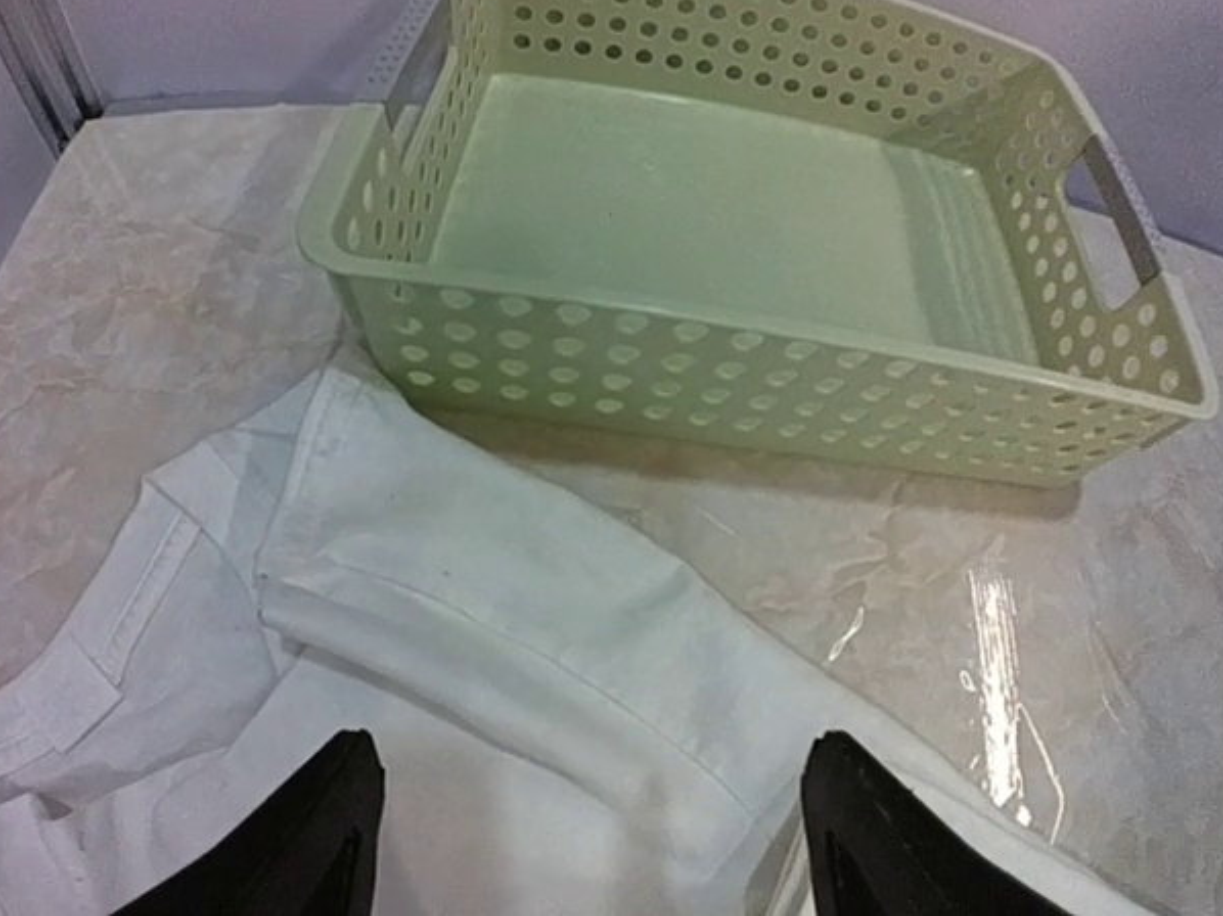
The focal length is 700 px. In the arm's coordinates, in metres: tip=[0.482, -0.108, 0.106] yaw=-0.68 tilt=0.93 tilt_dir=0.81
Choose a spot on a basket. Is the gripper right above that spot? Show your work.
Basket: at (729, 232)
Where the gripper would land: (554, 767)
Offset right in the image ≈ 0.069 m
Offset up in the image ≈ 0.205 m
Image right, in the arm's axes = (cos(yaw), sin(yaw)) = (cos(-0.68), sin(-0.68)) = (0.778, -0.629)
Image up, in the arm's axes = (-sin(yaw), cos(yaw)) = (0.629, 0.778)
Move = offset right · image right + offset up · image up = 0.069 · (0.778, -0.629) + 0.205 · (0.629, 0.778) = (0.183, 0.116) m
Goal = tip + move = (0.482, -0.108) + (0.183, 0.116) = (0.665, 0.008) m
Distance to move = √(0.183² + 0.116²) = 0.217 m
Lined up (within 0.02 m)? 0.217 ≥ 0.02, so no
